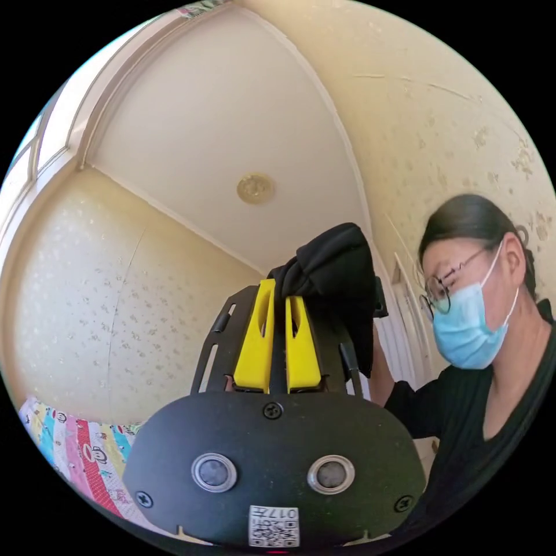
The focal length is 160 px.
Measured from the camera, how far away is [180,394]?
1.401 m
